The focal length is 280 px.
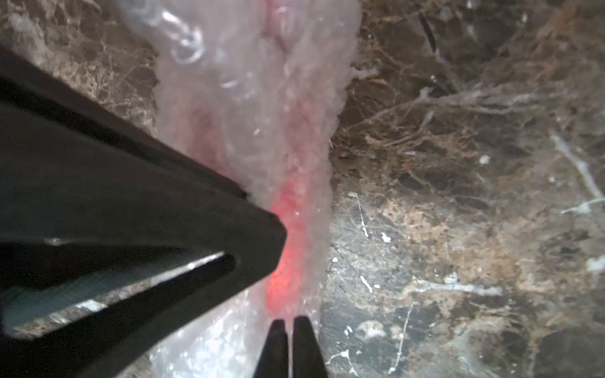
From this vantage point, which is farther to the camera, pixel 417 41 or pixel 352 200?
pixel 352 200

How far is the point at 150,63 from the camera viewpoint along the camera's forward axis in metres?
0.145

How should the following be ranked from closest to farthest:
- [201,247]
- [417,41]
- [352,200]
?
[201,247] → [417,41] → [352,200]

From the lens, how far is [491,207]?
13.7 centimetres

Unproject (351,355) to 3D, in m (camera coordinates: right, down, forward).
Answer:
(0.028, 0.091, 0.171)

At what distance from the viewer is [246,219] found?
2.71 inches

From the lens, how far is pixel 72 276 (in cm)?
7.6

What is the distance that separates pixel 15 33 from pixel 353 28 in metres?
0.198

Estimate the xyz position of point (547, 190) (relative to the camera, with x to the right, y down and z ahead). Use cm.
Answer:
(11.0, 0.0, 13.1)

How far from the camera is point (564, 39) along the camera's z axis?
0.115 meters

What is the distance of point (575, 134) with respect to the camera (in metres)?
0.124

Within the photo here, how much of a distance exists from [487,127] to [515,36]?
36 mm

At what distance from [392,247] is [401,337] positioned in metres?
0.051

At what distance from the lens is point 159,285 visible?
0.224 feet

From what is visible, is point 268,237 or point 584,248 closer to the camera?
point 268,237

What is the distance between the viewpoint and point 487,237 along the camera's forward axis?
141 millimetres

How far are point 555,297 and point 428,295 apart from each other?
5.7 centimetres

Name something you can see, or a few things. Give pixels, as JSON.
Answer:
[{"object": "red-pink wine bottle", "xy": [283, 255]}]
